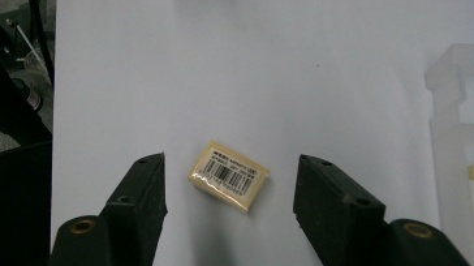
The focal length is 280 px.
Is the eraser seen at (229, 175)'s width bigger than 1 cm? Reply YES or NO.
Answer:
YES
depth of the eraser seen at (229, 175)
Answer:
~132 mm
